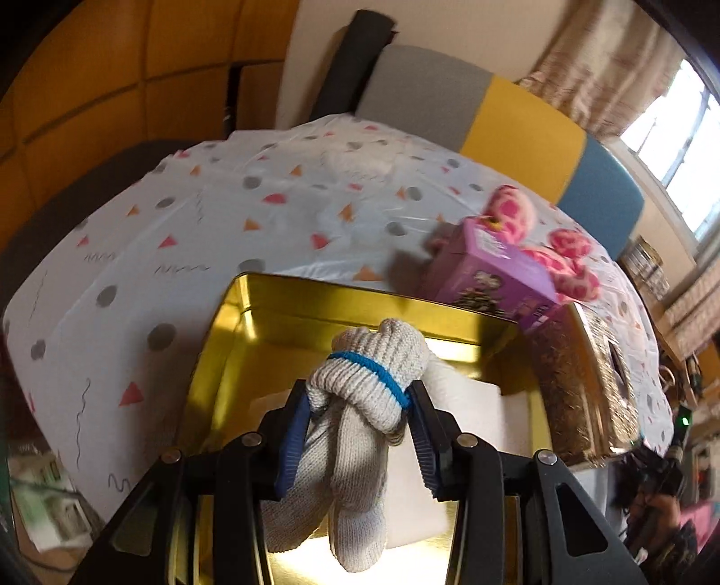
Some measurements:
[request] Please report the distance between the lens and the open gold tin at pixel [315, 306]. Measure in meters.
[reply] 0.241 meters
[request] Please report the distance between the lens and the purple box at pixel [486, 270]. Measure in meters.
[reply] 0.215 meters
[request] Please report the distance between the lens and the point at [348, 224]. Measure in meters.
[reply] 0.347 meters
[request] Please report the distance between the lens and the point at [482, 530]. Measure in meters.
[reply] 0.041 meters
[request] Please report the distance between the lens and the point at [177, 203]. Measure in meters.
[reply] 0.319 meters
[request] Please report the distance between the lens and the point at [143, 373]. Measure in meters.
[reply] 0.184 meters
